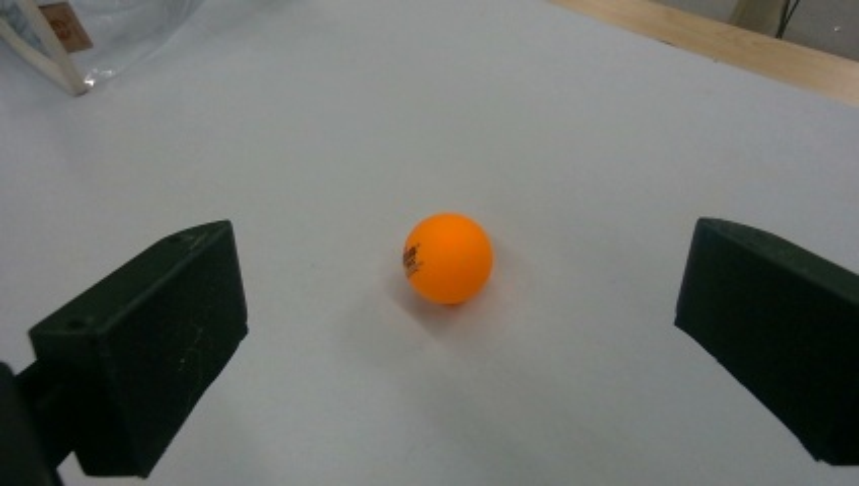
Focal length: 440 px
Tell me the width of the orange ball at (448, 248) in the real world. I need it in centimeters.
About 3.7 cm.
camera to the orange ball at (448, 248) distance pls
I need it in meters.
The orange ball at (448, 248) sits about 0.182 m away.
